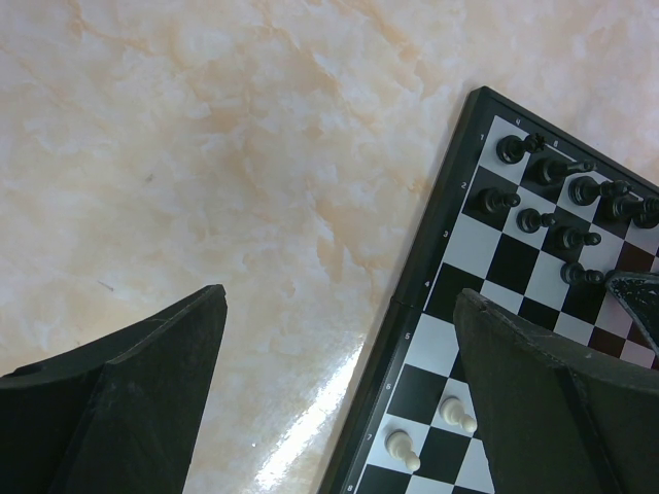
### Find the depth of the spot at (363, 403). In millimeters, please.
239 mm

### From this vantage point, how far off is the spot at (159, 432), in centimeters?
9.7 cm

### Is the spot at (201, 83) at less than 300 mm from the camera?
Yes

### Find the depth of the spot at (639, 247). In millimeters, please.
281 mm

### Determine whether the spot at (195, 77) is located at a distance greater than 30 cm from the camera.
No

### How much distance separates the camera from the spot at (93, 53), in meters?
0.201 m

